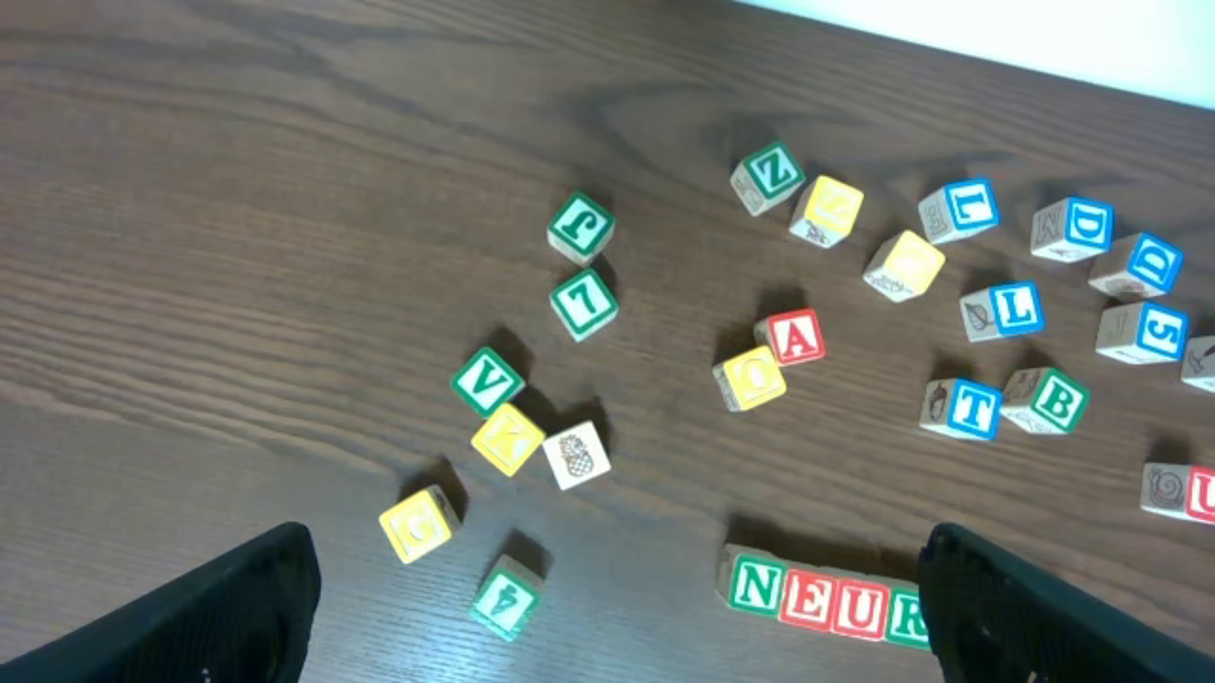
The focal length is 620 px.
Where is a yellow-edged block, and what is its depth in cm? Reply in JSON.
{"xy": [420, 522], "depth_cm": 33.5}
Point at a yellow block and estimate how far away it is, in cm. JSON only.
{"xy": [507, 437], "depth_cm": 34.3}
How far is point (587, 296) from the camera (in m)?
0.356
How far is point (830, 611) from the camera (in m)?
0.342
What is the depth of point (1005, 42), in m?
0.414
